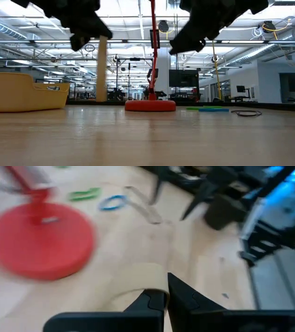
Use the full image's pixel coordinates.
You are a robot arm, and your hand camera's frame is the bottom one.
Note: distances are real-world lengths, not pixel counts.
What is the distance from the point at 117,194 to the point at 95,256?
205 millimetres

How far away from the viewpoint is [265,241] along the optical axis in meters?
0.608

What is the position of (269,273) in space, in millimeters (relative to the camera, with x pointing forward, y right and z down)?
(2090, 1701, 345)

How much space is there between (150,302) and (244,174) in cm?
21.8

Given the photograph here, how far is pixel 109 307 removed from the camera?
0.229 metres

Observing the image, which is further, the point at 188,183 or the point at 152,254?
the point at 188,183

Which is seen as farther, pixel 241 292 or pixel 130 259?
pixel 241 292

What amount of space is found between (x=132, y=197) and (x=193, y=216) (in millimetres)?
201

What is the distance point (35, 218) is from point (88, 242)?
0.082 m

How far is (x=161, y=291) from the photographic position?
76 mm

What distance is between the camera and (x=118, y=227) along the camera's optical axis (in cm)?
33.6

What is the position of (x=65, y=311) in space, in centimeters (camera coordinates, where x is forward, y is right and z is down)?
(20.6, -11.3, 8.6)

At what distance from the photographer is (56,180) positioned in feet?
1.150

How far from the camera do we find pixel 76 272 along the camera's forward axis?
0.243 m

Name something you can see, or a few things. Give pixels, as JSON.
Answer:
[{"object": "blue band", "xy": [112, 202]}, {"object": "wide tan rubber band", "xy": [137, 280]}, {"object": "green band", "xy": [85, 194]}]

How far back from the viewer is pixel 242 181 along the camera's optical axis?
211 mm

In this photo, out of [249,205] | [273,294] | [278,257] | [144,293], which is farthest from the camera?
[278,257]

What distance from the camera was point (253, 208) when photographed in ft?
1.679
